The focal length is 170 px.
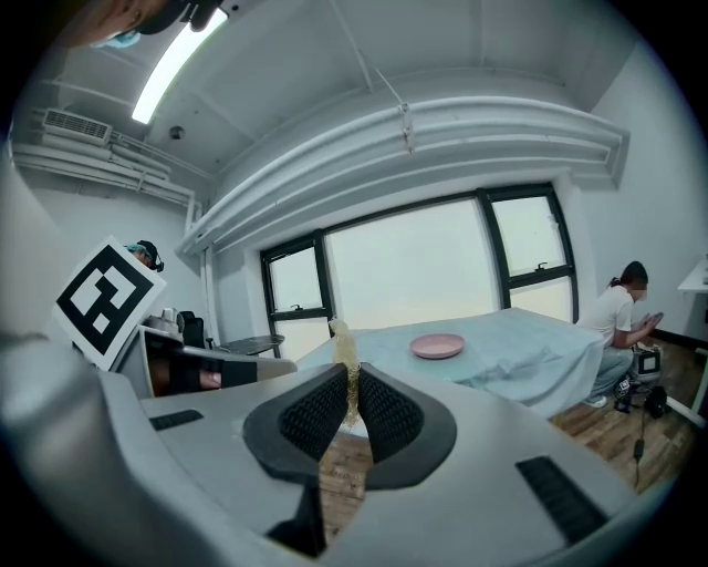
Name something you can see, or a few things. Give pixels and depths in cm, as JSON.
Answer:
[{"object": "sponge", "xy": [346, 359], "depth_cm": 10.4}, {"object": "plate", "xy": [436, 348], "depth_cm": 67.8}]

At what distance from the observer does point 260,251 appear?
2.04 metres

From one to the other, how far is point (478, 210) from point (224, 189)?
10.305ft

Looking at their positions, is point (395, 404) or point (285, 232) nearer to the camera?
point (395, 404)

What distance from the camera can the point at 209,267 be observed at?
5.958 feet

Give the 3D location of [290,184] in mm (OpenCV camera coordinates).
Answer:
(-524, -791, 1204)

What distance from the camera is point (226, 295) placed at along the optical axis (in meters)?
1.94

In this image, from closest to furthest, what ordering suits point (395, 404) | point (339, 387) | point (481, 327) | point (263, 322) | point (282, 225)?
point (395, 404) < point (339, 387) < point (481, 327) < point (282, 225) < point (263, 322)

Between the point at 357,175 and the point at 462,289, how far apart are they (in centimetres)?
136.9

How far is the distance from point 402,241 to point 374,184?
58.7 cm

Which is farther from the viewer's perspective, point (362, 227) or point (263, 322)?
point (263, 322)

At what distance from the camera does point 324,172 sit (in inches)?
45.45

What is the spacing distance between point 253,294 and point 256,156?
1744mm

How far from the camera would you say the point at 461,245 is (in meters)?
1.35

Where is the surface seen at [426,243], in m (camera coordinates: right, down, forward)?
(0.671, -0.356, 1.468)

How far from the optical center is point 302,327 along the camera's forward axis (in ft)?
6.19

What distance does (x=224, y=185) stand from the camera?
1853 millimetres

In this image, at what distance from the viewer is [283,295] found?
2.01 m
